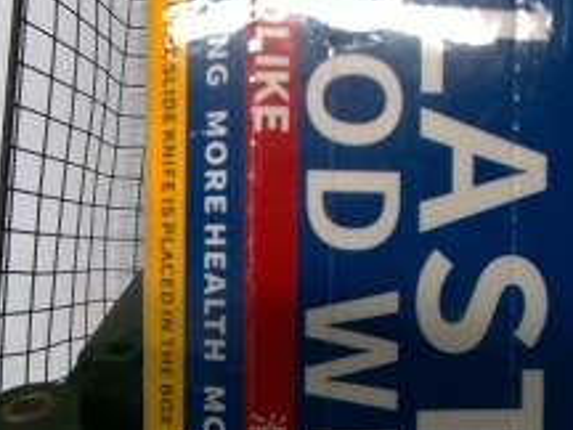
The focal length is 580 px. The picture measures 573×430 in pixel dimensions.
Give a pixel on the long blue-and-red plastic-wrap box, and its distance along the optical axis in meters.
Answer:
(401, 266), 0.064 meters

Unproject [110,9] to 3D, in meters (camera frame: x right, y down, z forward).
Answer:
(-0.078, -0.091, 0.263)

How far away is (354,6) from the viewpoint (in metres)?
0.064

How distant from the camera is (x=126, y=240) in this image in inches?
9.87

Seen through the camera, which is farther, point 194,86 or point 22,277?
point 22,277

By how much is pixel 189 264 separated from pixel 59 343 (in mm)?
212

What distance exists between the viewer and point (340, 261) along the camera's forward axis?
2.54 inches

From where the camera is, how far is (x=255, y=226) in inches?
2.55

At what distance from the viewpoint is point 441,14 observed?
64 millimetres

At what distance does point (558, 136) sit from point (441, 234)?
0.054 feet

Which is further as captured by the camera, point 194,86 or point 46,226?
point 46,226

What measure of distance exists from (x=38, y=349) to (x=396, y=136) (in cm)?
24.0

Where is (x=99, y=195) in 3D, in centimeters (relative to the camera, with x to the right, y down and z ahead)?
(-8.2, -0.8, 25.6)

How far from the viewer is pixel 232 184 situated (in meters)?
0.065

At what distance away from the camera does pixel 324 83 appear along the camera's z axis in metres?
0.064

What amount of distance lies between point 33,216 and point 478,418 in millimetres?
243

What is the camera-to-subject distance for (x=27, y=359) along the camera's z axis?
0.839ft
